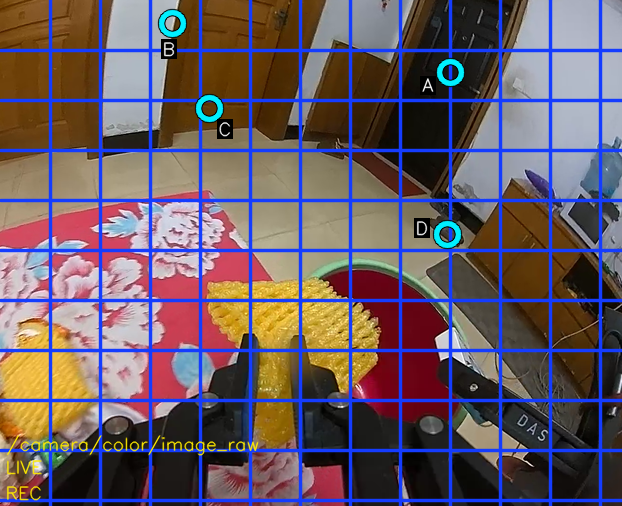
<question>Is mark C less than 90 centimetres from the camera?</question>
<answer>no</answer>
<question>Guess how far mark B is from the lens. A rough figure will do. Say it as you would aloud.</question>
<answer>one hundred ten centimetres</answer>
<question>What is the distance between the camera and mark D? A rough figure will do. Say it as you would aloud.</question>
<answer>one hundred eighty-three centimetres</answer>
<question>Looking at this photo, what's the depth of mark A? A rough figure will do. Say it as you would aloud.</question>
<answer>two hundred three centimetres</answer>
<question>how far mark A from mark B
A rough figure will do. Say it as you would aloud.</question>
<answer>two hundred sixteen centimetres</answer>
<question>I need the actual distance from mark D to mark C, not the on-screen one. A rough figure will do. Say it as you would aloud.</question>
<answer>one hundred eighty-four centimetres</answer>
